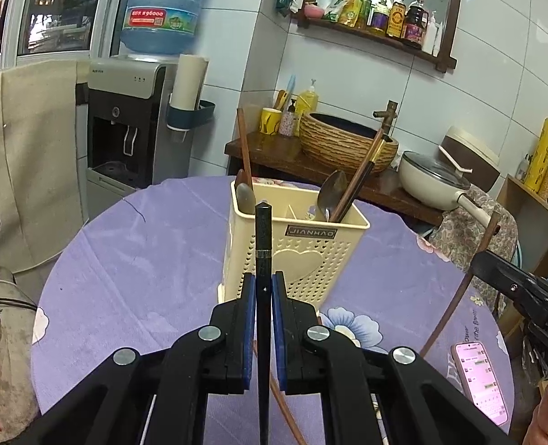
the spot at pixel 353,138 z distance from camera (cm)	81.9
the spot at pixel 197,76 depth (cm)	69.7
farthest of the spot at pixel 38,212 and the spot at pixel 138,253	spot at pixel 38,212
lens-to-spot at pixel 343,288 distance (cm)	41.6
viewer distance to the spot at pixel 261,160 (cm)	90.6
depth at the spot at pixel 206,49 (cm)	83.2
